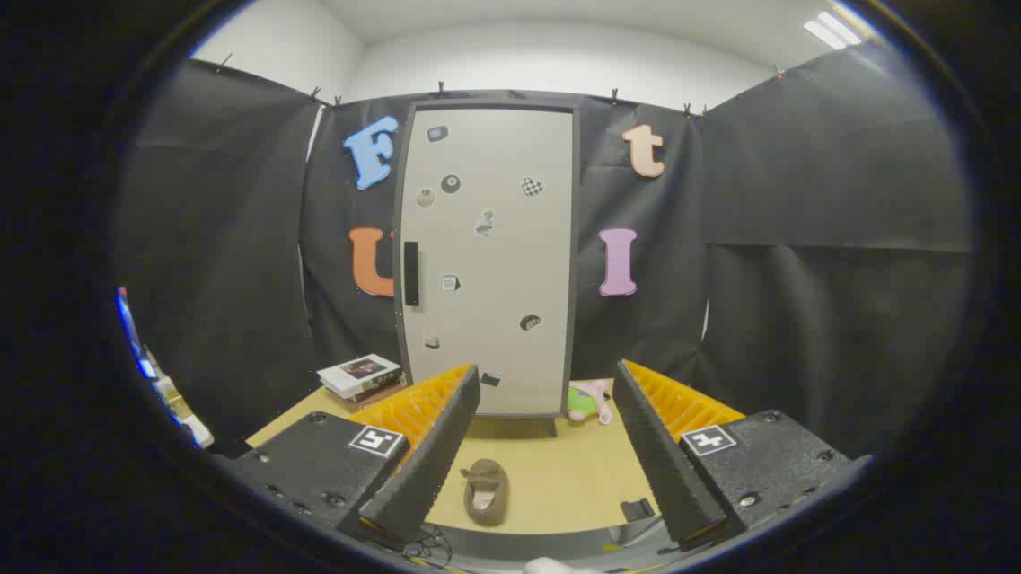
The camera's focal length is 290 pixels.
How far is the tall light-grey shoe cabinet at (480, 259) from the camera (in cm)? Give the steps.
Real size ≈ 36.6 cm
Edge pixels: (399, 257), (570, 263)
Apparent size = sqrt((570 - 399)^2 + (263 - 257)^2) = 171 px
Distance = focal length * real size / apparent size = 290 * 36.6 / 171 = 62.1 cm
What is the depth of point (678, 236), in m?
1.136
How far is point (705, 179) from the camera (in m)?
1.133
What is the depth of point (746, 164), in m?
0.870
